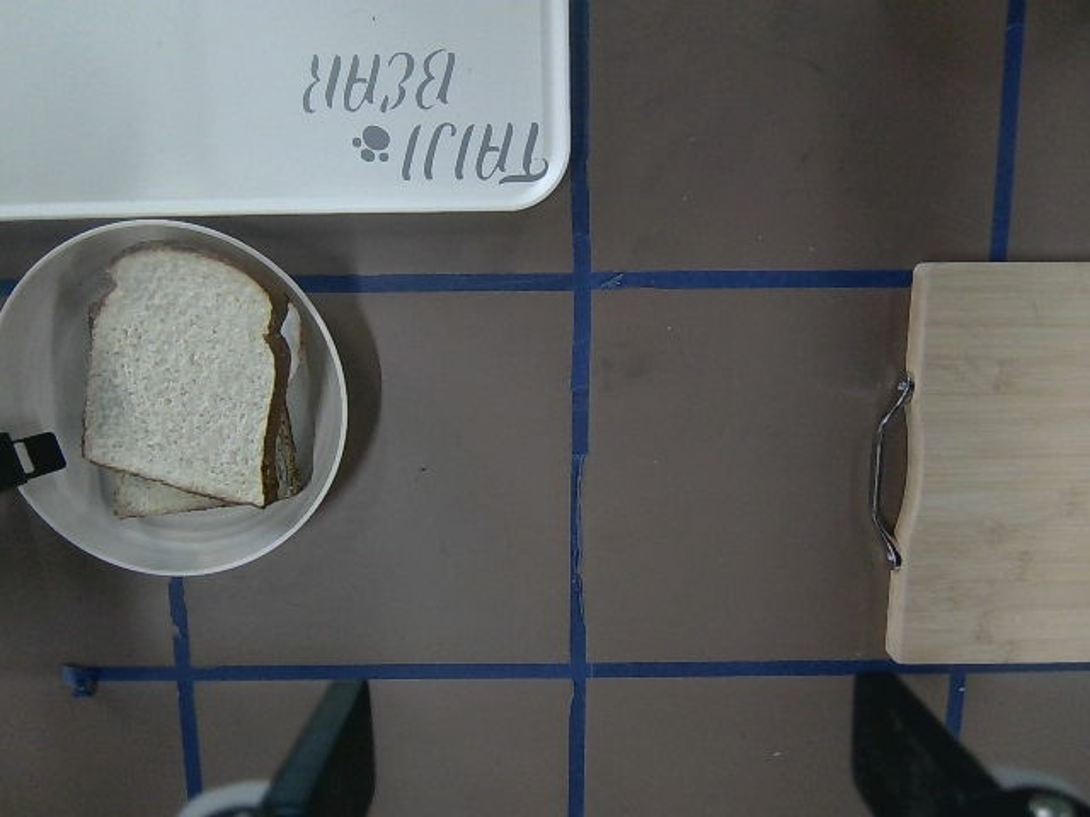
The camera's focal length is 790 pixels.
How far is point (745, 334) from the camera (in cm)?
45.5
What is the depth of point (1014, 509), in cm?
45.6
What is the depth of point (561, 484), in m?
0.469
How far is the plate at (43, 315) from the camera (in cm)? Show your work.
True span ~ 19.9 cm
Edges: (173, 222), (173, 574)
Span in pixels = 574 - 222 = 352 px
Depth = focal length * true span / span in pixels = 790 * 19.9 / 352 = 44.7 cm
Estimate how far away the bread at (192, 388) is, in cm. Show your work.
True span ~ 13.1 cm
Edges: (184, 488), (203, 252)
Span in pixels = sqrt((203 - 184)**2 + (488 - 252)**2) = 237 px
Depth = focal length * true span / span in pixels = 790 * 13.1 / 237 = 43.7 cm
